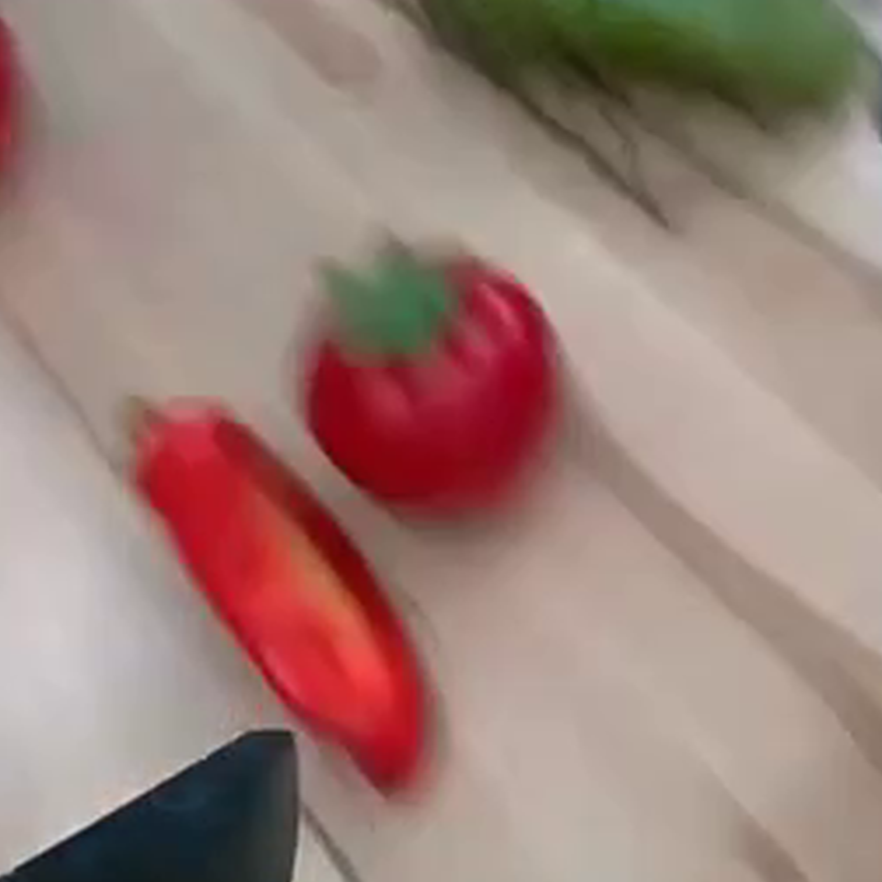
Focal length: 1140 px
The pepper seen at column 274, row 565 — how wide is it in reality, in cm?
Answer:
3.9 cm wide.
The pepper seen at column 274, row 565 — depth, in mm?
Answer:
It's roughly 286 mm from the lens.
